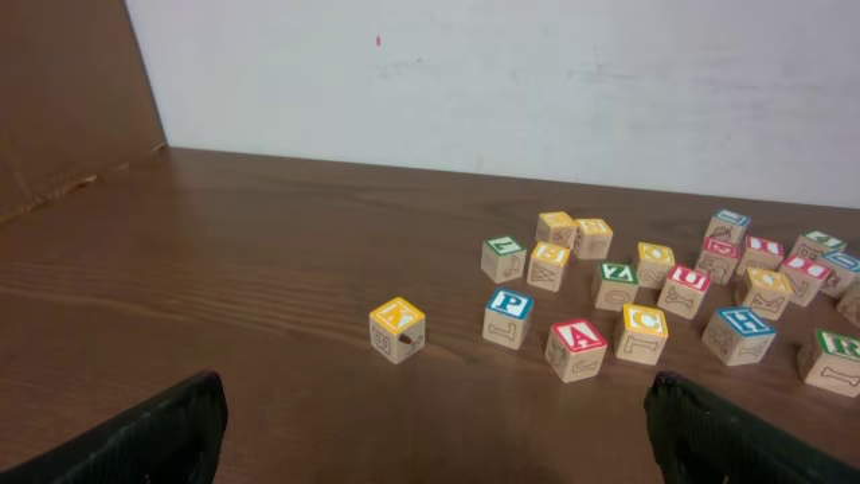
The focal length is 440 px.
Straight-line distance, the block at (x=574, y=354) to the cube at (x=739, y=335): 0.127 metres.
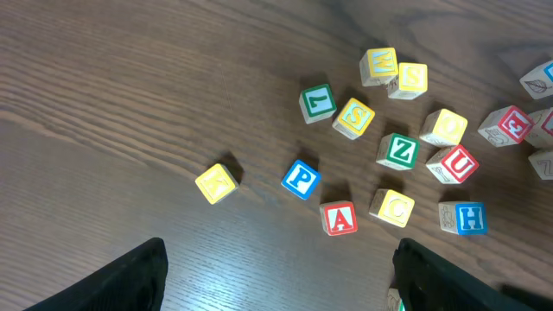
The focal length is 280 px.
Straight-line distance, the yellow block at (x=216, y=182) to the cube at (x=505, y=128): 0.303 metres.
